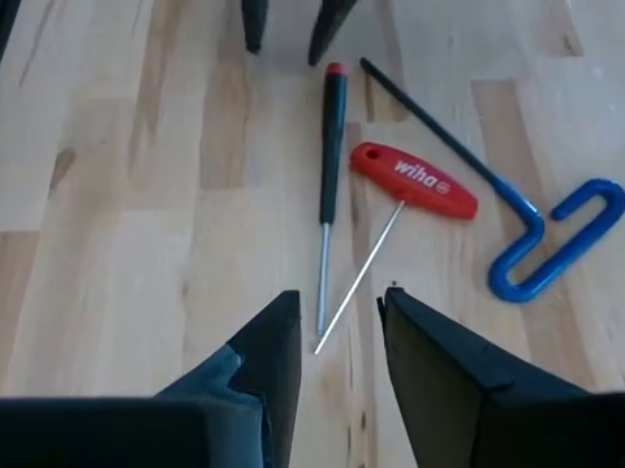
What's the z-distance of the slim screwdriver seen at <328, 130> from the camera?
10.1 inches
Compute the depth of the red-handled driver seen at <414, 182> in camera coordinates.
9.3 inches
how far between the red-handled driver seen at <414, 182> and the point at <285, 82>
4.4 inches
Please report the distance between the lens and the point at <578, 98>.
11.1 inches
In this picture, how far from the camera is the blue hex key seen at <557, 234>?
9.6 inches
What distance is the point at <285, 82> from the camera at?
11.0 inches
